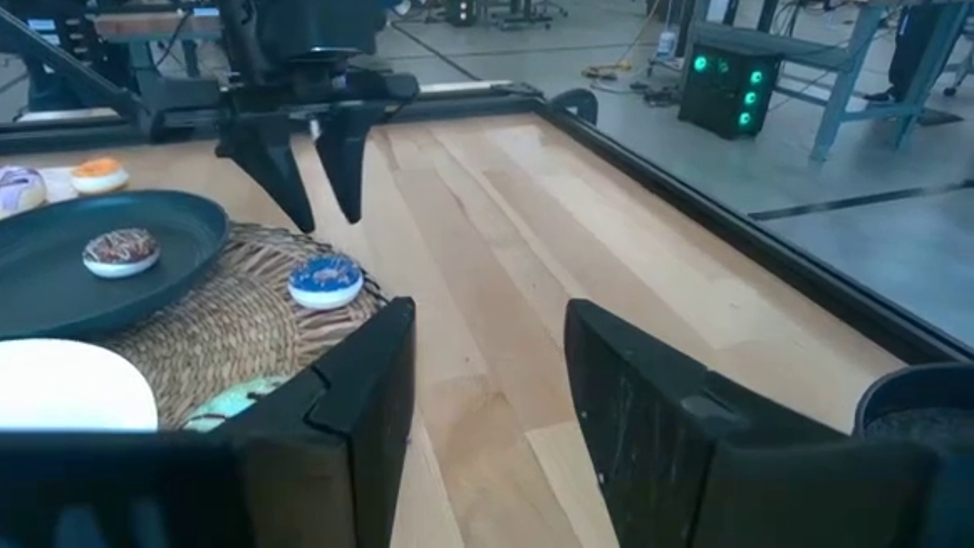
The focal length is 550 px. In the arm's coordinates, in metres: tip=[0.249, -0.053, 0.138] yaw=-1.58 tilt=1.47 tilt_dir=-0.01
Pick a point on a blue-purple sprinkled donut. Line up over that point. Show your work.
Blue-purple sprinkled donut: pixel (324, 282)
Where the gripper would land: below the picture
Error right in the picture ≈ -0.086 m
Error up in the picture ≈ 0.228 m
Picture right, in the arm's axes = (cos(yaw), sin(yaw)) = (cos(-1.58), sin(-1.58)) = (-0.009, -1.000)
Picture up, in the arm's axes = (-sin(yaw), cos(yaw)) = (1.000, -0.009)
Move = error right × picture right + error up × picture up = -0.086 × (-0.009, -1.000) + 0.228 × (1.000, -0.009) = (0.229, 0.084) m
Target = tip + move = (0.249, -0.053) + (0.229, 0.084) = (0.478, 0.031) m
Distance to move = √(0.229² + 0.084²) = 0.244 m
Lined up before the move (within 0.02 m)? 0.244 ≥ 0.02, so no
